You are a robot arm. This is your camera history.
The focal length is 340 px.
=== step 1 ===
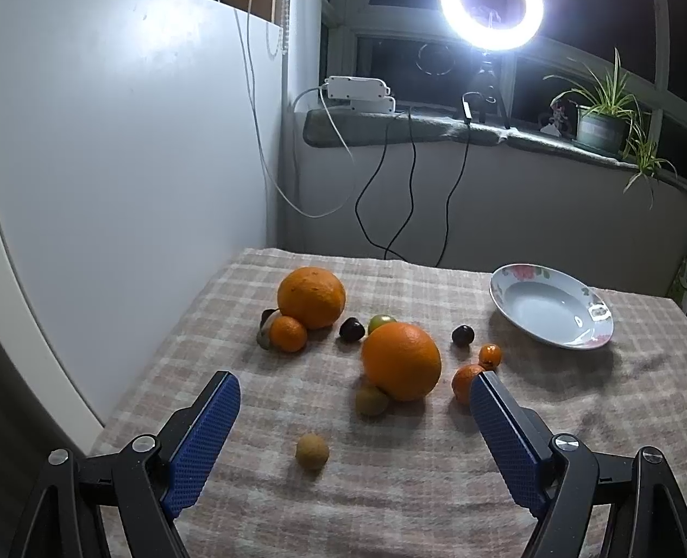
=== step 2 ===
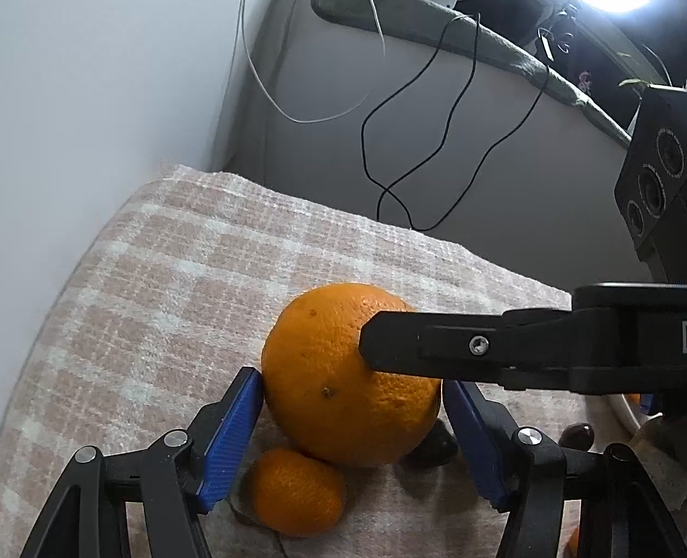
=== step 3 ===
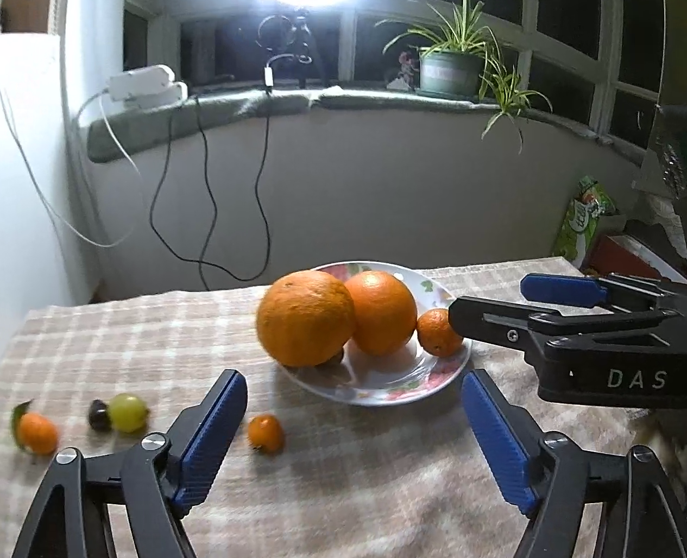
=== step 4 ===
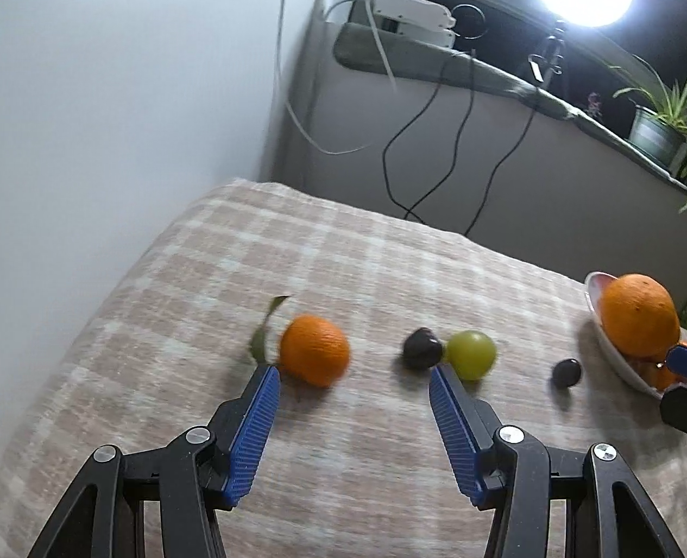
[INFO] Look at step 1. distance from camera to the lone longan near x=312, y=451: 21.4cm
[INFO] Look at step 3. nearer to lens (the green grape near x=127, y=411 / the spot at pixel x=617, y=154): the green grape near x=127, y=411
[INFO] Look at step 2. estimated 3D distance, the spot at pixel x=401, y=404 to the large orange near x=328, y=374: 2.6cm
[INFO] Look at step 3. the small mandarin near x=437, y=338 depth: 24.5cm
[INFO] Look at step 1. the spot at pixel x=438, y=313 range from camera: 38.9cm
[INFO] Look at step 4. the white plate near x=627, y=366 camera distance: 18.4cm
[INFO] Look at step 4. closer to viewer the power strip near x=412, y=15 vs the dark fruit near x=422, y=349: the dark fruit
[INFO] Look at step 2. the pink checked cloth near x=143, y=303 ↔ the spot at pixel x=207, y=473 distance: 11.5cm
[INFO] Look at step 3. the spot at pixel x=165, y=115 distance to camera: 45.9cm
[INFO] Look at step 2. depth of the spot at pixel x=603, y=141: 41.1cm
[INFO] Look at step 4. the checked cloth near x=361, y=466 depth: 14.0cm
